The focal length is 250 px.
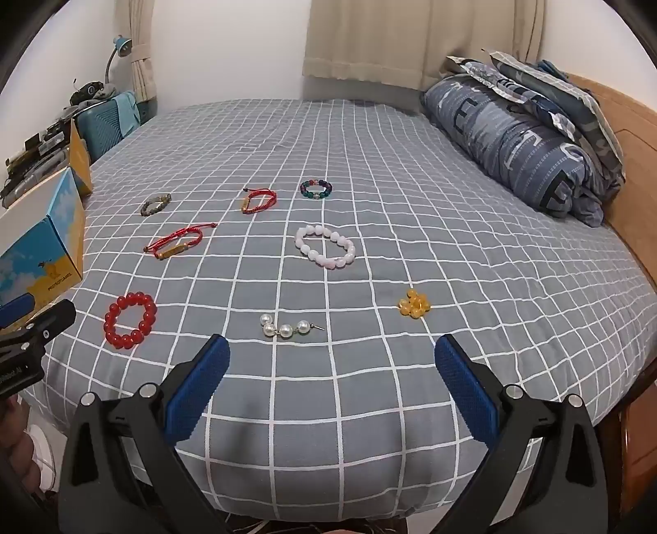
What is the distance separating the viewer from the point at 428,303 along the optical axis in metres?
0.261

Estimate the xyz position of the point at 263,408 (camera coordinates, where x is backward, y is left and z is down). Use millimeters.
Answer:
(-165, 54, 106)

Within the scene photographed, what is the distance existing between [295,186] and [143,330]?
348 millimetres

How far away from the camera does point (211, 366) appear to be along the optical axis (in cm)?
8.9

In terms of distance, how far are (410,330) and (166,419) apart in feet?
0.724

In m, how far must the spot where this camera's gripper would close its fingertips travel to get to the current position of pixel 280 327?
0.103

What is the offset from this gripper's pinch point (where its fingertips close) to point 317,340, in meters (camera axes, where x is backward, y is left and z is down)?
(-0.091, 0.017, 0.028)

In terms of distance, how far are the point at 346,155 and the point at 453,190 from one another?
29.4 cm

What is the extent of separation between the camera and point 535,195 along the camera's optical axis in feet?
1.626

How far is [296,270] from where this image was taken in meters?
0.280

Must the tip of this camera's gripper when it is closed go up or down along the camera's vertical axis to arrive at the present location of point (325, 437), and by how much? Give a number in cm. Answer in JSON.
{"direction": "down", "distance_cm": 8.6}

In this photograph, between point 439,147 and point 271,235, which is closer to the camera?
point 271,235

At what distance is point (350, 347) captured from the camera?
21.6cm

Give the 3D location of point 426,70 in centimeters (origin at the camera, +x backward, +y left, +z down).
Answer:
(-83.4, -41.4, -89.9)

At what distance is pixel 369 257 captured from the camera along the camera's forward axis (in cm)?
30.6

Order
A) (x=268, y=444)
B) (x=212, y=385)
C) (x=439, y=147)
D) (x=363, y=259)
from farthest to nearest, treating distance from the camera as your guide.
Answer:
(x=439, y=147)
(x=363, y=259)
(x=268, y=444)
(x=212, y=385)

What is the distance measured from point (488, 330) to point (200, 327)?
30.0cm

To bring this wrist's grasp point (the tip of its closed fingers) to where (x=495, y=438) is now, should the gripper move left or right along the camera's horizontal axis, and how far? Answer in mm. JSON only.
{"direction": "right", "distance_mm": 47}

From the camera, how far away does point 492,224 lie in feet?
1.329

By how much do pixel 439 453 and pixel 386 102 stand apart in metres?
1.343

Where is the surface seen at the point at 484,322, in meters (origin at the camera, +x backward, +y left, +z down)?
(-0.243, -0.167, 0.061)

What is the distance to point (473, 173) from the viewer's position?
26.08 inches

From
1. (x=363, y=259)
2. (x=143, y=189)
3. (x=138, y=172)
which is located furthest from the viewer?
(x=138, y=172)

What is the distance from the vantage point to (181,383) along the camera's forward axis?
69mm

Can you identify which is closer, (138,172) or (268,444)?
(268,444)

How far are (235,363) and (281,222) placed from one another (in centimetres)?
21.1
